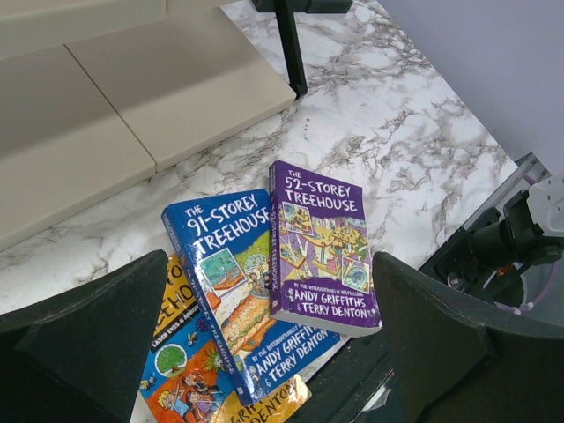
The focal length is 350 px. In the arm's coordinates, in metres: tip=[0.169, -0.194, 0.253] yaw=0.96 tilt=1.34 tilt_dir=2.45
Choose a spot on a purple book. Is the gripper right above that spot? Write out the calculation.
Purple book: pixel (322, 288)
Going straight down, the gripper lands at: (199, 327)
Error right in the image ≈ 0.120 m
Error up in the image ≈ 0.044 m
Image right, in the arm's axes = (cos(yaw), sin(yaw)) = (cos(0.96), sin(0.96)) = (0.574, 0.819)
Image up, in the arm's axes = (-sin(yaw), cos(yaw)) = (-0.819, 0.574)
Move = error right · image right + error up · image up = 0.120 · (0.574, 0.819) + 0.044 · (-0.819, 0.574) = (0.033, 0.124) m
Target = tip + move = (0.169, -0.194) + (0.033, 0.124) = (0.202, -0.070) m
Distance to move = √(0.033² + 0.124²) = 0.128 m
Lined up (within 0.02 m)? 0.128 ≥ 0.02, so no
